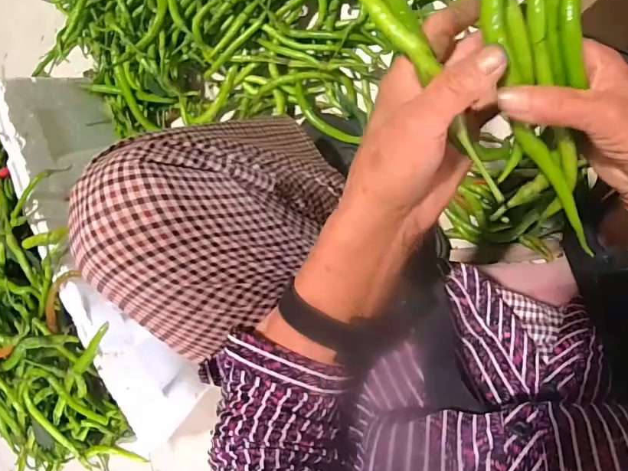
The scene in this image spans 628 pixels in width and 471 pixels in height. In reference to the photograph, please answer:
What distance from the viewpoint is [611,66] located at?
0.702 feet

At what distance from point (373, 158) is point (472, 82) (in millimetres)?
66

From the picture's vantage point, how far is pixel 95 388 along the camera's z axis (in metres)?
0.63

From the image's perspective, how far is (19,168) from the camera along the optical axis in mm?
553

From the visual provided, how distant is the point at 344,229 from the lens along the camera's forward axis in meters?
0.27

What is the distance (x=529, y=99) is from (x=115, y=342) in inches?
23.44

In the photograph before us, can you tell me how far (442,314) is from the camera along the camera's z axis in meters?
0.35

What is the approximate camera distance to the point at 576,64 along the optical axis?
22.4 centimetres

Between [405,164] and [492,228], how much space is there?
429 millimetres

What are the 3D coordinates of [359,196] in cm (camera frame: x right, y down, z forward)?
(2.5, -2.1, 25.8)

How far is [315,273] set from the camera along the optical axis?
28.3 centimetres

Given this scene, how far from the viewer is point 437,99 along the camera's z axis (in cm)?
22.5

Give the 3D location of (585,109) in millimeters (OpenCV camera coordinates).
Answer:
(136, -67, 205)

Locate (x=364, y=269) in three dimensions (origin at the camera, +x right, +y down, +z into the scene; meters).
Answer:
(0.030, 0.020, 0.277)

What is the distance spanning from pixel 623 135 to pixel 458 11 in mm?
121

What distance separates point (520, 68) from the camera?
9.19 inches
